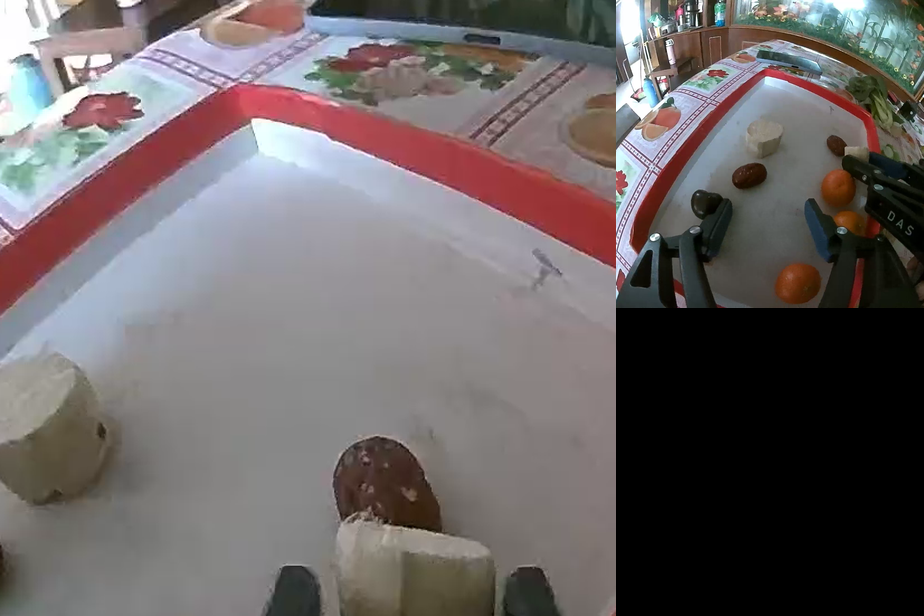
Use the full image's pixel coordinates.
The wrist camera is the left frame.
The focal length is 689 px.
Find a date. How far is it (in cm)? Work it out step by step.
Location: (384, 483)
Opposite edges: (332, 475), (431, 486)
Size in pixels = √((431 - 332)² + (486 - 475)²) = 100 px
True size ≈ 2.2 cm
Distance from the camera = focal length × true size / size in pixels = 689 × 2.2 / 100 = 15.2 cm
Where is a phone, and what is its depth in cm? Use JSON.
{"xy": [480, 13], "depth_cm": 28.6}
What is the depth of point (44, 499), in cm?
16.0
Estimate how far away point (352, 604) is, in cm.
10.6
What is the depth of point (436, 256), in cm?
20.0
